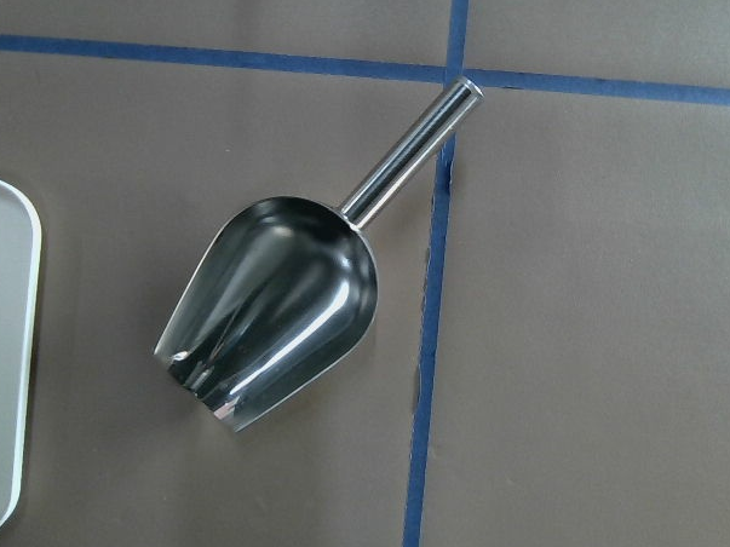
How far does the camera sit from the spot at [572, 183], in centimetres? 33.5
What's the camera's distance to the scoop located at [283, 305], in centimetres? 31.7
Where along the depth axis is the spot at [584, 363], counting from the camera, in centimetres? 33.8
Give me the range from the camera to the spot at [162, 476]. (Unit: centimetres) 35.0
